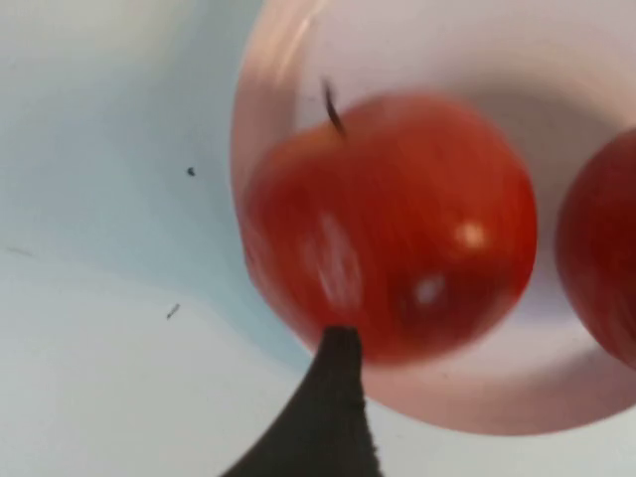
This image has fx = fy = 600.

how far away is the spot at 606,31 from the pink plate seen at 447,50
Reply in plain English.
I'd say 0.057 meters.

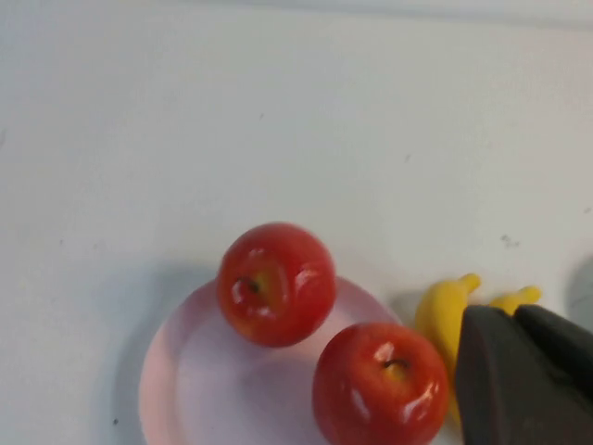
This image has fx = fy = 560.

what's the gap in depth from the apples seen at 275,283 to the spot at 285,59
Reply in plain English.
It's 0.318 meters deeper.

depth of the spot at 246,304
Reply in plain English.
It's about 0.330 meters away.

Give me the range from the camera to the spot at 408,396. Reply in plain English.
Its depth is about 0.293 meters.

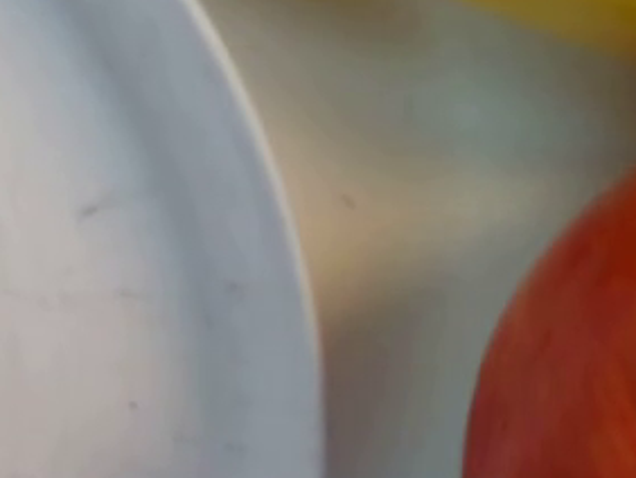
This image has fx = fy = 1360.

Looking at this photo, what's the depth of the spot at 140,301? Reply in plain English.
The camera is 0.176 meters from the spot at 140,301.

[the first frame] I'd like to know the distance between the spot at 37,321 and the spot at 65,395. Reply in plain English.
Somewhere around 0.029 meters.

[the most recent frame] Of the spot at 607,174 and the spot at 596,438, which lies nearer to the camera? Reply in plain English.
It's the spot at 596,438.

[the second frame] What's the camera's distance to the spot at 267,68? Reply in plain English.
The depth is 0.627 meters.

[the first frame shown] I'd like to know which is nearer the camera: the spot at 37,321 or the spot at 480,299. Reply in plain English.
The spot at 480,299 is nearer the lens.

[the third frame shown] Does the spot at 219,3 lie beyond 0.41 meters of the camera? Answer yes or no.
no

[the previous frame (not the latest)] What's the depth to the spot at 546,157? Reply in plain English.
0.585 meters from the camera.

